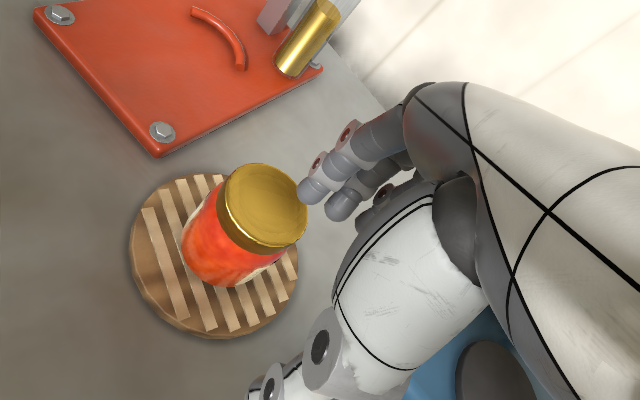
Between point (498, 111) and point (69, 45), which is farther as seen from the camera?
point (69, 45)

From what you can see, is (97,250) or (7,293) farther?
(97,250)

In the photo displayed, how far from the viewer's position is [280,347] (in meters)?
0.326

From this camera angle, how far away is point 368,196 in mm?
216

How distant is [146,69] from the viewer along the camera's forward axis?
0.354 metres

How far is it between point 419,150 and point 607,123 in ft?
1.575

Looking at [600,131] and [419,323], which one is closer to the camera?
[419,323]

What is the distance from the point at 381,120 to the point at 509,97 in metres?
0.057

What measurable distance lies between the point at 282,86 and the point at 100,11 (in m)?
0.178

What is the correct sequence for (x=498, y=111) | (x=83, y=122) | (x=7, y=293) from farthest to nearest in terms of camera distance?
1. (x=83, y=122)
2. (x=7, y=293)
3. (x=498, y=111)

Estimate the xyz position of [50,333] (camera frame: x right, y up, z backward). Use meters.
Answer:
(-0.160, -0.079, -0.246)

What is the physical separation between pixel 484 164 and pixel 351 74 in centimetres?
51.1

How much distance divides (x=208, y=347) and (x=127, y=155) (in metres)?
0.161

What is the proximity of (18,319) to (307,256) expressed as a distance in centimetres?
21.7

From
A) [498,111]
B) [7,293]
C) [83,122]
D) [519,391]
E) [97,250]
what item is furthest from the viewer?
[519,391]

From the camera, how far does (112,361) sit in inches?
10.15

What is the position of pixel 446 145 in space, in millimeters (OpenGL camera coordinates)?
(30, 13, -98)

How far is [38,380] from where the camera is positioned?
0.233 metres

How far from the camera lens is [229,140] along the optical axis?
0.391 metres

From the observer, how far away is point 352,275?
0.314ft

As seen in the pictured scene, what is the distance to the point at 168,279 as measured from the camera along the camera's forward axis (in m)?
0.286

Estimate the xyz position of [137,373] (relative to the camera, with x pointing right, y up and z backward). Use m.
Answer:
(-0.116, -0.110, -0.262)

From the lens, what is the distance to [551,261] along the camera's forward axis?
0.061m
